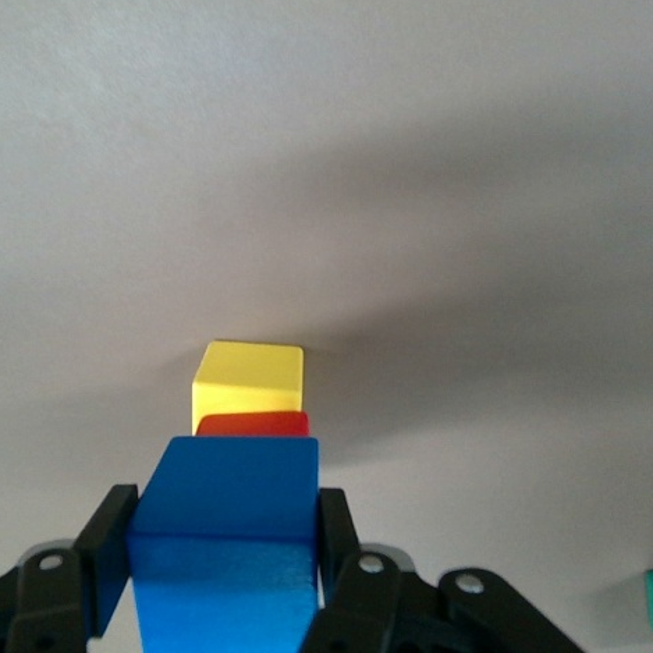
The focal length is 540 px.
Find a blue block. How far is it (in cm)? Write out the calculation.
Pixel: (226, 543)
Edge pixels: (127, 544), (316, 544)
Apparent size = 316 - 127 = 189 px
Actual size ≈ 4.8 cm
Distance from the camera = focal length × actual size / apparent size = 540 × 4.8 / 189 = 13.7 cm
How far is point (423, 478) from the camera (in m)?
0.308
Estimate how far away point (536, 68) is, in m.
0.225
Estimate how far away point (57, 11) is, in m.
0.230
